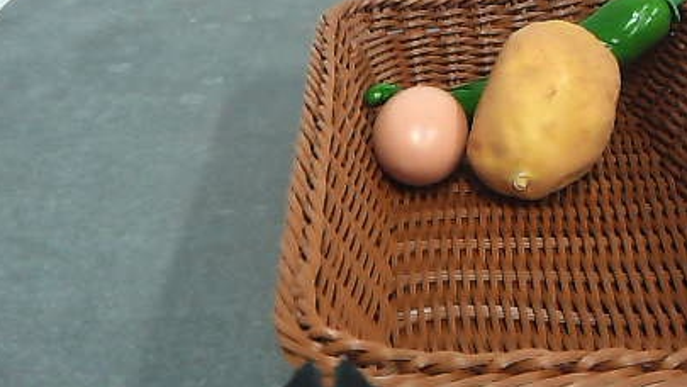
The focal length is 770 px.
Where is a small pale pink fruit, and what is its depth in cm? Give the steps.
Location: (421, 136)
Endpoints: (374, 135), (467, 135)
Apparent size = 467 - 374 = 93 px
Real size ≈ 4.1 cm
Distance from the camera = focal length · real size / apparent size = 770 · 4.1 / 93 = 33.9 cm
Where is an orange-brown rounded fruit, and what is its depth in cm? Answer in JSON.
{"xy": [545, 107], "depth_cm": 30.8}
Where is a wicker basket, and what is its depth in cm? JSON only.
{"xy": [350, 301], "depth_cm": 26.2}
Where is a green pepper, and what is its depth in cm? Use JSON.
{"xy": [631, 17], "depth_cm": 37.9}
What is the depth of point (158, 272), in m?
0.339
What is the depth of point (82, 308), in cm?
32.2
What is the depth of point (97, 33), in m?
0.601
